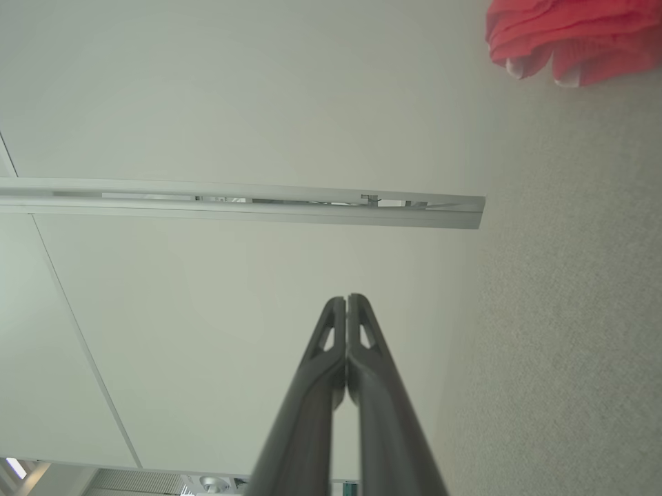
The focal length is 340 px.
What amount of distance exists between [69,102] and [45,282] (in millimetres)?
461

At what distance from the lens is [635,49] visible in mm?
158

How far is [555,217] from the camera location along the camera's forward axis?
217 millimetres

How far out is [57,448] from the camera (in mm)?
1115

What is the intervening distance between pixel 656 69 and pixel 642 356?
0.13 meters

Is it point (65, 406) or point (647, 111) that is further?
point (65, 406)

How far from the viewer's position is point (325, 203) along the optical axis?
73.2 cm

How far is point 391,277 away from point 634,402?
2.065 feet

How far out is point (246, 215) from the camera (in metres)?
0.75

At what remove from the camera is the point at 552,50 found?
21.0 cm

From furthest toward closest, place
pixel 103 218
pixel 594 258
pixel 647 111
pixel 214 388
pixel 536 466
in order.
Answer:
1. pixel 214 388
2. pixel 103 218
3. pixel 536 466
4. pixel 594 258
5. pixel 647 111

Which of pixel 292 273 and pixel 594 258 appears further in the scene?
pixel 292 273

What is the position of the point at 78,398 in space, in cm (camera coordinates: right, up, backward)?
(-77.4, -46.0, -101.1)

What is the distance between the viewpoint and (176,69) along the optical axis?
0.64 metres

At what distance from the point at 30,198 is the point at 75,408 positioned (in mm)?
683

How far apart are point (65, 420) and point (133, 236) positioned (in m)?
0.76

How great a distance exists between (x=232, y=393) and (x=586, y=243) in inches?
37.84

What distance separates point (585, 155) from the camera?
0.633 feet

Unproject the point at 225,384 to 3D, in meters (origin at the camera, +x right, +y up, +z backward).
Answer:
(-0.295, -0.382, -0.929)

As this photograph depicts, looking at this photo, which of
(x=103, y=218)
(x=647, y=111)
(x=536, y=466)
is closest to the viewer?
(x=647, y=111)

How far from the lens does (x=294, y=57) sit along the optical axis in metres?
0.63

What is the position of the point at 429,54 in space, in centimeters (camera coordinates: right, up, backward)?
(17.3, 33.9, -61.0)

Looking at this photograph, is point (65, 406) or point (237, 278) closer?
point (237, 278)
